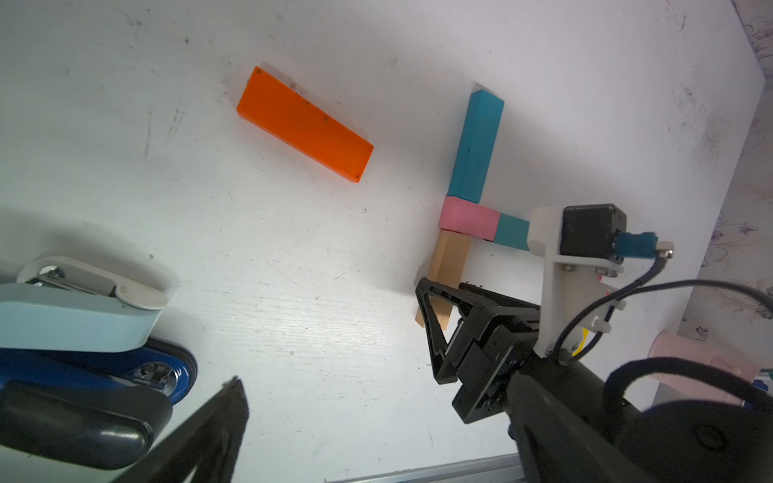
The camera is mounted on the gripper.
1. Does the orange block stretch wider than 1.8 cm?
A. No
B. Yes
B.
